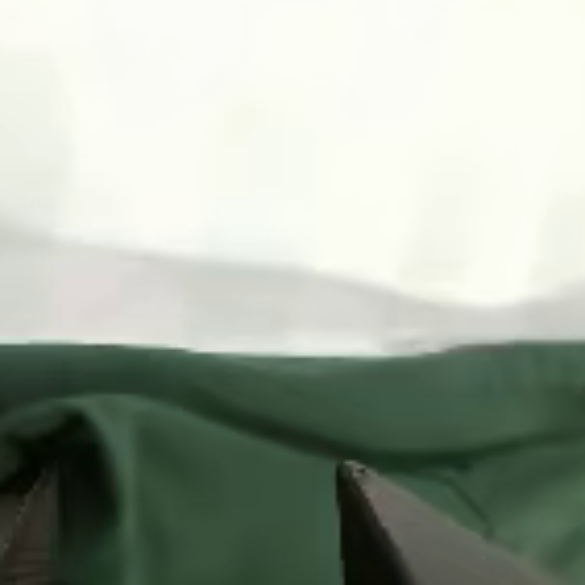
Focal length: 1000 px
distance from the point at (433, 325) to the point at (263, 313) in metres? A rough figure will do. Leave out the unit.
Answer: 0.08
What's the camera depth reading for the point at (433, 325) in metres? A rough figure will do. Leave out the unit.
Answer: 0.32
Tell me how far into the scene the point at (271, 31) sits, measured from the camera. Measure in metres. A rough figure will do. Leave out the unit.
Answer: 0.24
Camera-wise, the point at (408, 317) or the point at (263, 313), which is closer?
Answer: point at (263, 313)
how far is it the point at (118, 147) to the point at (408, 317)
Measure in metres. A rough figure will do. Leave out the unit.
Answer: 0.13
